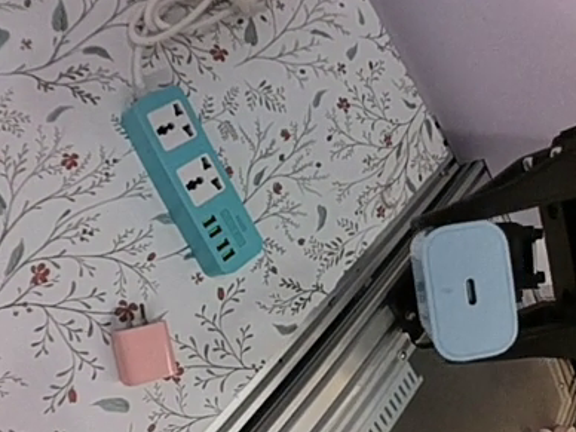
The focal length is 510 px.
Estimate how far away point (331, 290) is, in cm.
51.4
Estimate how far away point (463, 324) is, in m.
0.152
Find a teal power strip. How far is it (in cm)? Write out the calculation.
Location: (199, 196)
Edges: (162, 198), (222, 166)
Apparent size = √((222 − 162)² + (198 − 166)²) = 68 px
True size ≈ 5.6 cm
Distance from the camera = focal length × true size / apparent size = 510 × 5.6 / 68 = 42.0 cm
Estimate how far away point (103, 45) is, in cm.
36.5
